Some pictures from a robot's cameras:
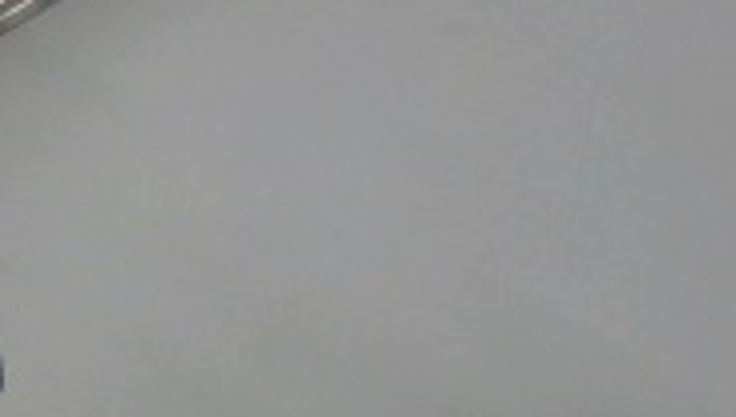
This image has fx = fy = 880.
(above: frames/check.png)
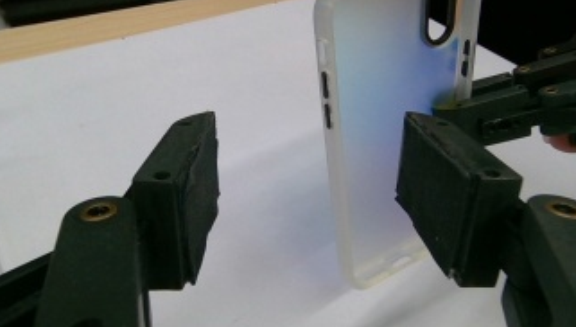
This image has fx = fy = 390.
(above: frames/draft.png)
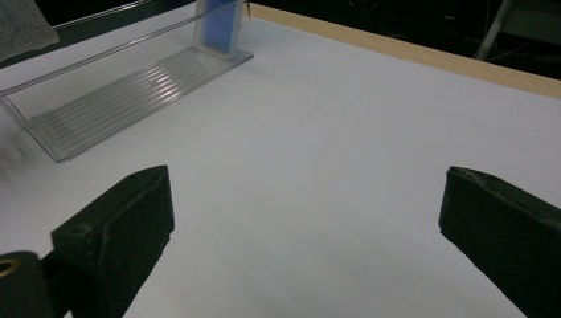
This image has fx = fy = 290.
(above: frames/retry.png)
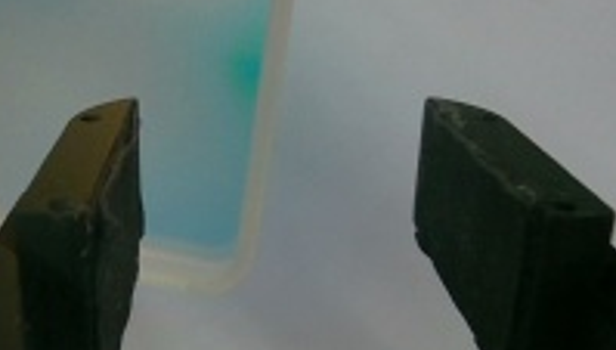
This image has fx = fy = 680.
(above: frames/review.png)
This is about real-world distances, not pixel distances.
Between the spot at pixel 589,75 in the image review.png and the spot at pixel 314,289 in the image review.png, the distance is 13.4cm.
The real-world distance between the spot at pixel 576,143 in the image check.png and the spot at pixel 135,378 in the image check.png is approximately 13.8cm.
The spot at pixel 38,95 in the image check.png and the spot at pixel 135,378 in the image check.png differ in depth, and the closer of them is the spot at pixel 135,378 in the image check.png.
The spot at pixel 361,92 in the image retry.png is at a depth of 30.8cm.
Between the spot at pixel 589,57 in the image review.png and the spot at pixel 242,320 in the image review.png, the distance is 16.4cm.
